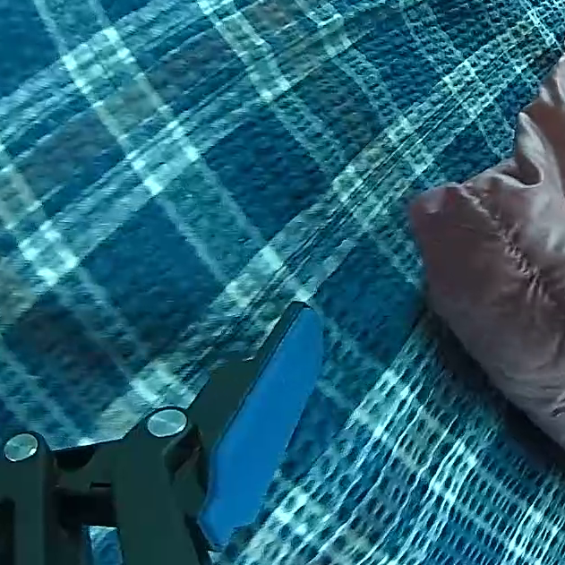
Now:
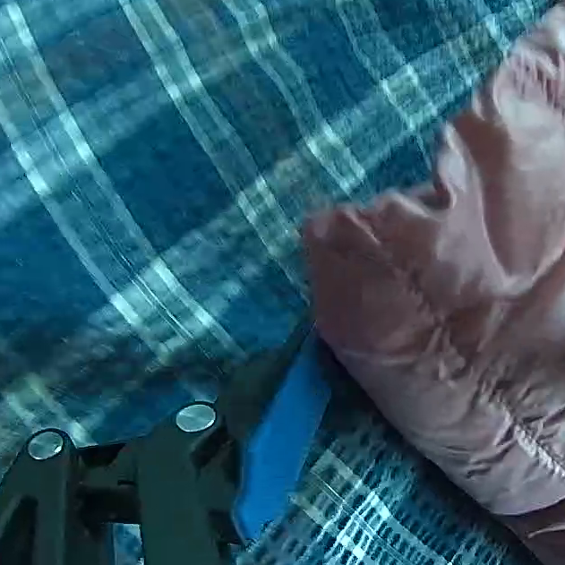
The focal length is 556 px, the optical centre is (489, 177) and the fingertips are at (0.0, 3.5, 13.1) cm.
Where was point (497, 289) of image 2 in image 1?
out of view
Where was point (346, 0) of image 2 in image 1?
[409, 4]
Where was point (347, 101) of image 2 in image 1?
[418, 95]
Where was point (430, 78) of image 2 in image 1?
[485, 71]
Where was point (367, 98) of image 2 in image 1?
[434, 91]
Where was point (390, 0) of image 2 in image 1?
[446, 1]
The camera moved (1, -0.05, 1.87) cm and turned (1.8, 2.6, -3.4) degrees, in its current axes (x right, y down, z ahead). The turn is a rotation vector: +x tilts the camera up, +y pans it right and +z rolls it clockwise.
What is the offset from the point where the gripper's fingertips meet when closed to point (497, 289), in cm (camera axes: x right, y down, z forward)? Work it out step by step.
Same point in image 1: out of view, so can't triangulate
Depth ≈ 10.4 cm
Right of the camera = (x − centre x) × depth ÷ focal length = (497 − 489) × 10.4 ÷ 556 = 0.1 cm
Down from the camera = (y − centre y) × depth ÷ focal length = (289 − 177) × 10.4 ÷ 556 = 2.1 cm
Offset = (right, down, depth) − fingertips = (0.1, 2.1, 10.4) − (0.0, 3.5, 13.1) = (0.1, -1.4, -2.7) cm
If I closed now, would that point be between the fingertips? no
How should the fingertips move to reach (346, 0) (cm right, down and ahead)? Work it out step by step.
Same point in image 1: (409, 4)
Lens distortion: too large to triangulate
Depth ≈ 14.9 cm
Right of the camera ≈ -4.1 cm
Down from the camera ≈ -5.0 cm
Offset = (right, down, depth) − fingertips = (-4.1, -5.0, 14.9) − (0.0, 3.5, 13.1) = (-4.1, -8.5, 1.8) cm
If I closed now, would that point be between the fingertips? no
